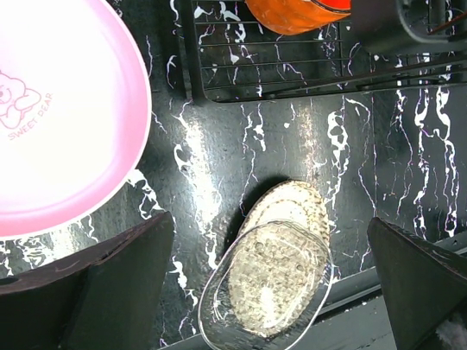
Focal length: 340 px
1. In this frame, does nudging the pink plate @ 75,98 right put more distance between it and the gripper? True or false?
false
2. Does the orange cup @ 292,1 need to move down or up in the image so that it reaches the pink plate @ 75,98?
down
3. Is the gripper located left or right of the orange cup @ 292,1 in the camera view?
left
